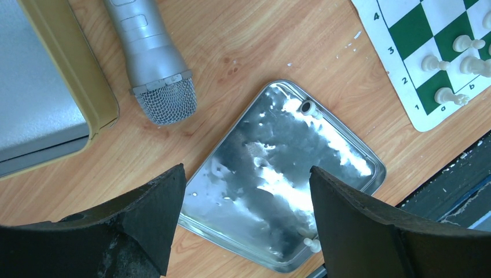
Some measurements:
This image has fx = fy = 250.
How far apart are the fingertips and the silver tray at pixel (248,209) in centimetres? 14.7 centimetres
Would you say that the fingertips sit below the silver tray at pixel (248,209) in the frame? no
